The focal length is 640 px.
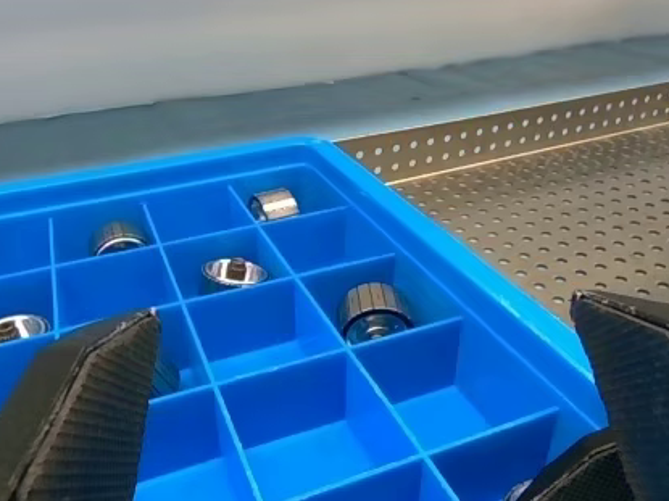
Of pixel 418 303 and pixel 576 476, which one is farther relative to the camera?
pixel 418 303

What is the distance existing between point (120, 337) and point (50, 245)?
24.2 cm

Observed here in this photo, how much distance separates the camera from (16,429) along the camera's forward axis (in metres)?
0.067

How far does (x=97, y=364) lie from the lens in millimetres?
79

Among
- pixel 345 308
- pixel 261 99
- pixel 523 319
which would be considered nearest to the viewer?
pixel 523 319

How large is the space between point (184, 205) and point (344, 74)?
0.380 m

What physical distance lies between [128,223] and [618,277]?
0.266 metres

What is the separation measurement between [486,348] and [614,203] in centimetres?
23.1

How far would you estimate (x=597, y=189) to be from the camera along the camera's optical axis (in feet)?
1.435

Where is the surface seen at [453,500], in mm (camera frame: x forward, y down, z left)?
(179, 70, -34)

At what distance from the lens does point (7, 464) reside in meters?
0.063

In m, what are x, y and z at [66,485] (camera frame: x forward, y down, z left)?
(0.068, 0.026, 0.029)

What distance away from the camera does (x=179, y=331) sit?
0.262 m

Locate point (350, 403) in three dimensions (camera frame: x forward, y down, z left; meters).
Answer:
(0.241, 0.058, -0.006)

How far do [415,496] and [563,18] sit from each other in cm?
70.3

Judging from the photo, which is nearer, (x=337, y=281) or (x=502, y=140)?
(x=337, y=281)

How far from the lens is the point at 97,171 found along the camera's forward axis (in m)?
0.339

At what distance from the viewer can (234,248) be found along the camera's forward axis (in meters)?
0.315

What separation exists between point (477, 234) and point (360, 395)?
7.19 inches

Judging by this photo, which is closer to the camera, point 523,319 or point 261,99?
point 523,319

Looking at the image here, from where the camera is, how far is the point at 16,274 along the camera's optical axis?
0.903 ft

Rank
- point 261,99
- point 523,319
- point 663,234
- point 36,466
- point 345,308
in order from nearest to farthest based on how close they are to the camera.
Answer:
point 36,466
point 523,319
point 345,308
point 663,234
point 261,99

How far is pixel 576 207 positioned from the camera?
41.3 cm
